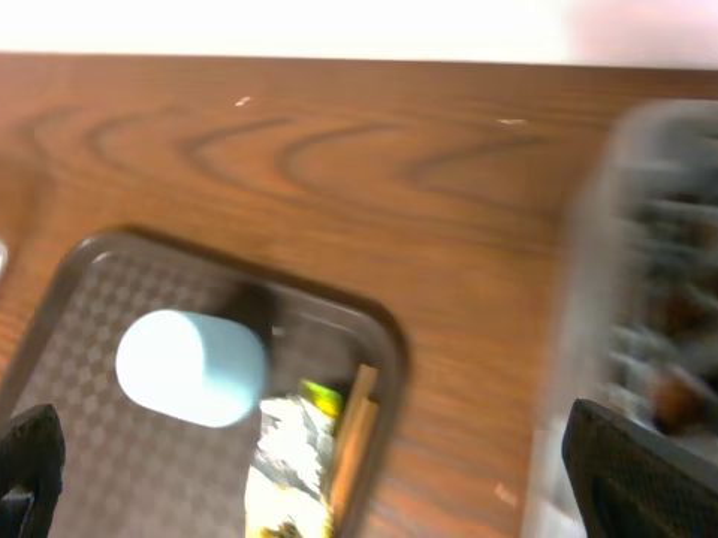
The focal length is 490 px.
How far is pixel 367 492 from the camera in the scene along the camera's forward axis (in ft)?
1.014

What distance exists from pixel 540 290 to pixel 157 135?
348mm

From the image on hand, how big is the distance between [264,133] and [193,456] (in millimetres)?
262

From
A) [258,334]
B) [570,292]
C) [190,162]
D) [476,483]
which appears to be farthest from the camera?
[190,162]

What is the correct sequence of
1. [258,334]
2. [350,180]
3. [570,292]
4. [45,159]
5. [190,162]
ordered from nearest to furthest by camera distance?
1. [570,292]
2. [258,334]
3. [350,180]
4. [190,162]
5. [45,159]

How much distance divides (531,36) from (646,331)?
0.720ft

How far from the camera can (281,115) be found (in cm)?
41.2

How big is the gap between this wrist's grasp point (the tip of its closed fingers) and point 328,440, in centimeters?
23.7

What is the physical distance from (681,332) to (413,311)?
0.157 meters

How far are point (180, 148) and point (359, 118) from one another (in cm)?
16.2

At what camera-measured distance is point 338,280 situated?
1.175 ft

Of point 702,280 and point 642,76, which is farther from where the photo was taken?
point 642,76

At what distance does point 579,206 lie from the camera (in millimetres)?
345

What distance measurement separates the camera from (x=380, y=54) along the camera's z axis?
1.341 feet

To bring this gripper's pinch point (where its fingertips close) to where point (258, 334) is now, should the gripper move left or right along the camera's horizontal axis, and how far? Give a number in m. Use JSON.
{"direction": "left", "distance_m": 0.066}

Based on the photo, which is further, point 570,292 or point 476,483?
point 570,292

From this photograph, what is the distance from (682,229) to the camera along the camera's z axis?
313mm

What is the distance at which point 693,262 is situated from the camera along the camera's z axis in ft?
1.013

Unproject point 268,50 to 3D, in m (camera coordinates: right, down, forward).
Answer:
(-0.082, -0.197, 0.429)

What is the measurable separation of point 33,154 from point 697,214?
0.552 m

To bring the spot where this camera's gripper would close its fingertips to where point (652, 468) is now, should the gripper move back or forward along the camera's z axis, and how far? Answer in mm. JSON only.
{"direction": "back", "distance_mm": 23}

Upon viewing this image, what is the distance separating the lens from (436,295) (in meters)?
0.343

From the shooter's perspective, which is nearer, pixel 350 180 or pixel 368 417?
pixel 368 417

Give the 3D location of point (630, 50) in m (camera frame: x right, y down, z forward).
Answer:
(0.191, -0.155, 0.357)

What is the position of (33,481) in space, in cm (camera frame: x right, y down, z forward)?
(-5.9, 3.9, 8.3)

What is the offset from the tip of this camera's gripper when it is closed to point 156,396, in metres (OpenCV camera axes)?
(-0.104, 0.037, 0.166)

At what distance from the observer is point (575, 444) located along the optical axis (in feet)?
0.291
